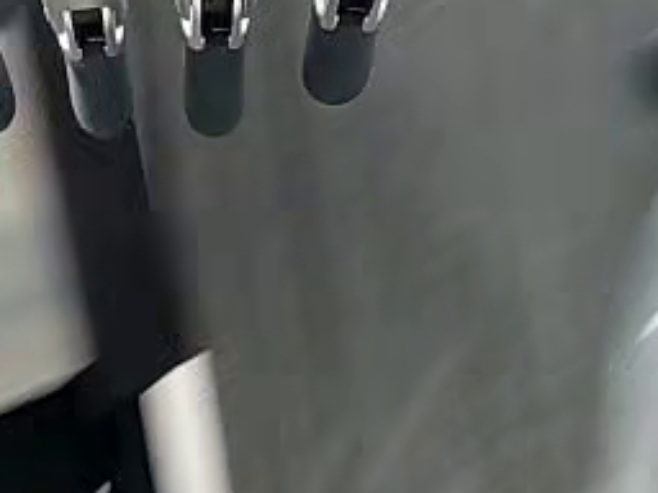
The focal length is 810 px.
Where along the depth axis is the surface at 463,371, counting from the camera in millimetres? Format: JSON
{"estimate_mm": 722}
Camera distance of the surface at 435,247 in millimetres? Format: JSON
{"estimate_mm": 708}
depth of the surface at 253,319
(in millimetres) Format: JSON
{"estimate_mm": 790}
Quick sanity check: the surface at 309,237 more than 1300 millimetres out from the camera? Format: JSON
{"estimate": false}
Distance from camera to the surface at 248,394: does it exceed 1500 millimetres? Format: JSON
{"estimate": false}
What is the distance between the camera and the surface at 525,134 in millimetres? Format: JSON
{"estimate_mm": 664}
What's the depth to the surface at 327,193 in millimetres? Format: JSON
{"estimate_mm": 736}
